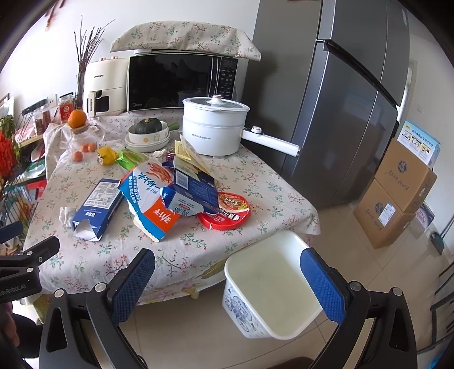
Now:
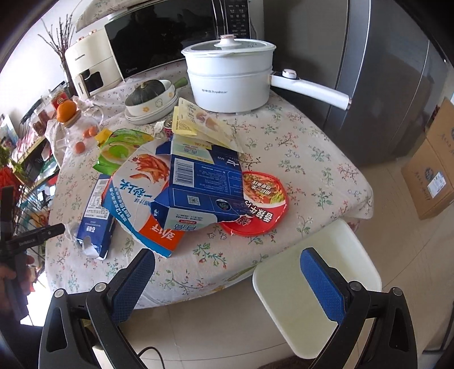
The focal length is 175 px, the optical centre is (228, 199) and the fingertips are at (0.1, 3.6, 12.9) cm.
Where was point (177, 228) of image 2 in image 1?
[176, 211]
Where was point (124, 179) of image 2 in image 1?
[142, 173]
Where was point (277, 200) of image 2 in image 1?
[242, 208]
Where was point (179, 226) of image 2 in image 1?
[178, 209]
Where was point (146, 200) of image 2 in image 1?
[155, 190]
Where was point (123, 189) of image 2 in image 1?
[140, 178]
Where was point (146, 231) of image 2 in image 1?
[149, 213]
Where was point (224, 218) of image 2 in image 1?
[208, 211]
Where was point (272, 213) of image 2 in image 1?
[239, 215]
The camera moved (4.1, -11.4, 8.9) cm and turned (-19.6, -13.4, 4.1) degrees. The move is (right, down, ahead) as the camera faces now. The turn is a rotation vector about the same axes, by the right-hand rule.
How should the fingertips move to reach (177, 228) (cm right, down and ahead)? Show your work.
In image 1: (176, 211)
Lens distortion: small
Without the rotation = (176, 211) rotated by (19.6, 13.4, -4.1) degrees = (217, 153)
Shift in y = 153 - 228 = -75 px
Pixels from centre = 153 - 199 = -46 px
Depth = (focal length * move down - pixels from centre * move ahead) / shift = (175 * (-11.4) - (-46) * 8.9) / (-75) = (-1995 - (-409.4)) / (-75) = -1585.6 / (-75) = 21.1 cm
Right of the camera ≈ -6.3 cm
Down from the camera ≈ 3.7 cm
Offset = (right, down, depth) - fingertips = (-6.3, 3.7, 21.1) - (0.1, 3.6, 12.9) = (-6.4, 0.1, 8.2) cm
Would the fingertips close on that exact spot? no
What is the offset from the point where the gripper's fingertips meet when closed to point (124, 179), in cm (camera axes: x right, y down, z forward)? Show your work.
In image 1: (142, 173)
Lens distortion: noticeable, but triangulation still works here
Without the rotation = (142, 173) rotated by (19.6, 13.4, -4.1) degrees = (179, 116)
Shift in y = 116 - 179 = -63 px
Pixels from centre = 116 - 199 = -83 px
Depth = (focal length * move down - pixels from centre * move ahead) / shift = (175 * (-11.4) - (-83) * 8.9) / (-63) = (-1995 - (-738.7)) / (-63) = -1256.3 / (-63) = 19.9 cm
Right of the camera ≈ -13.4 cm
Down from the camera ≈ -2.6 cm
Offset = (right, down, depth) - fingertips = (-13.4, -2.6, 19.9) - (0.1, 3.6, 12.9) = (-13.5, -6.2, 7.0) cm
Would the fingertips close on that exact spot? no
